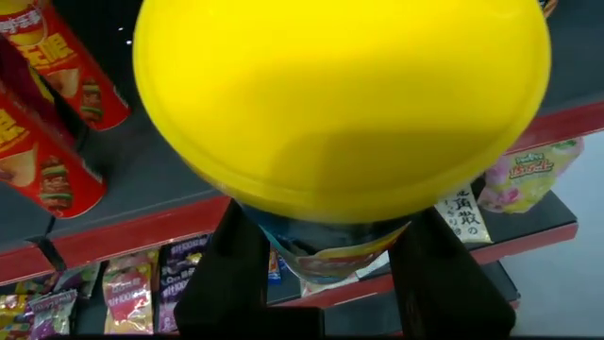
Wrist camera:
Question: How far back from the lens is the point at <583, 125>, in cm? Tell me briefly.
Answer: In this image, the depth of the point at <583, 125> is roughly 35.4 cm.

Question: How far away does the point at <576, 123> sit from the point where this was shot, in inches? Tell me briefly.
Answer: The point at <576, 123> has a depth from the camera of 13.9 in.

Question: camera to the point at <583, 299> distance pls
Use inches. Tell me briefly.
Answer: From the viewpoint of this photo, the point at <583, 299> is 41.7 in away.

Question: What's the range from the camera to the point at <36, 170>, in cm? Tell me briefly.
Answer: Measured from the camera, the point at <36, 170> is 29.1 cm away.

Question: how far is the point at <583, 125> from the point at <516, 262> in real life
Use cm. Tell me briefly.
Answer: The distance from the point at <516, 262> to the point at <583, 125> is 98.9 cm.

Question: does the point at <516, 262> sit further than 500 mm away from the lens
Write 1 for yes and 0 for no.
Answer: 1

